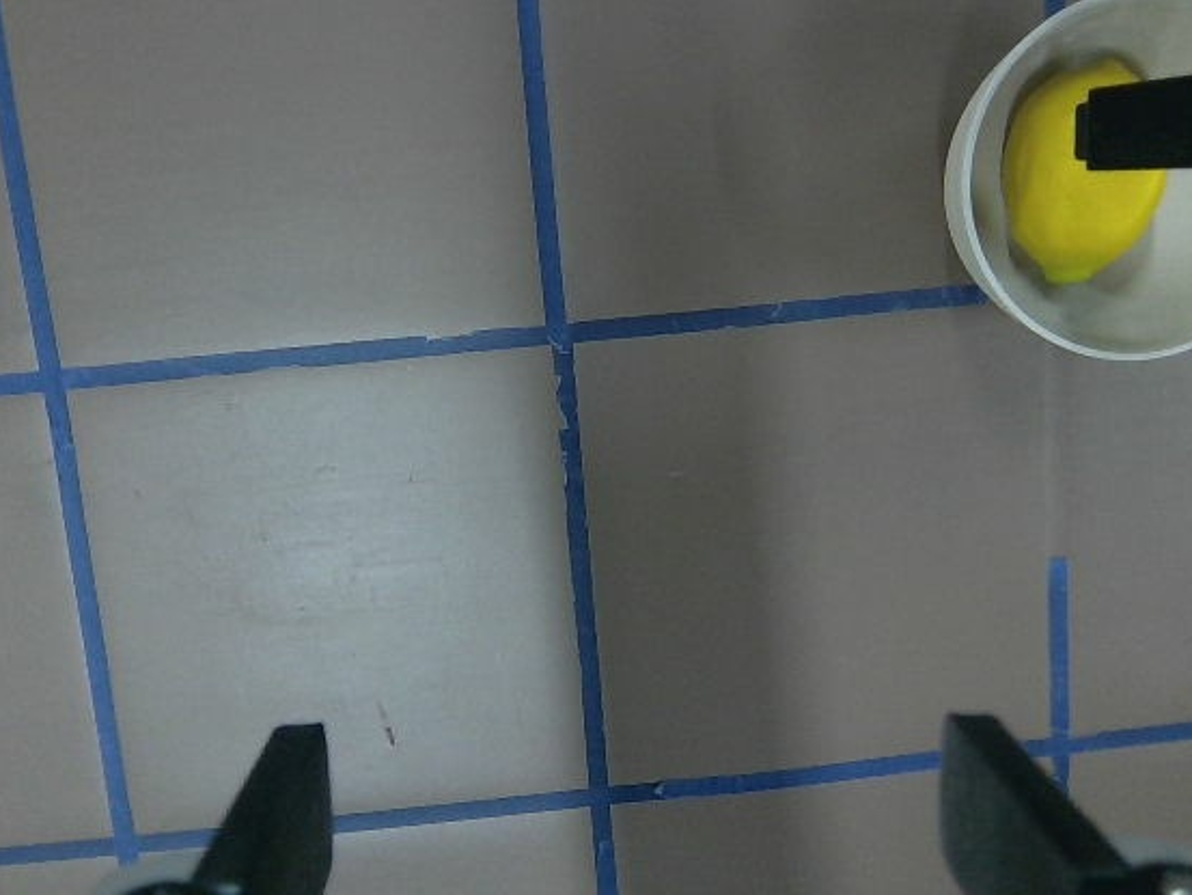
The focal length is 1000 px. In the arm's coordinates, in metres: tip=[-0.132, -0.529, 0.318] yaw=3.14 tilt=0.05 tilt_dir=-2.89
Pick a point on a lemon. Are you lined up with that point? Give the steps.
Lemon: at (1078, 216)
Where the gripper would land: (550, 433)
Gap right in the image ≈ 0.223 m
Gap up in the image ≈ 0.095 m
Image right, in the arm's axes = (cos(yaw), sin(yaw)) = (cos(3.14), sin(3.14)) = (-1.000, 0.002)
Image up, in the arm's axes = (-sin(yaw), cos(yaw)) = (-0.002, -1.000)
Move = gap right · image right + gap up · image up = 0.223 · (-1.000, 0.002) + 0.095 · (-0.002, -1.000) = (-0.223, -0.095) m
Target = tip + move = (-0.132, -0.529) + (-0.223, -0.095) = (-0.355, -0.624) m
Distance to move = √((-0.223)² + (-0.095)²) = 0.242 m
Lined up (within 0.02 m)? 0.242 ≥ 0.02, so no
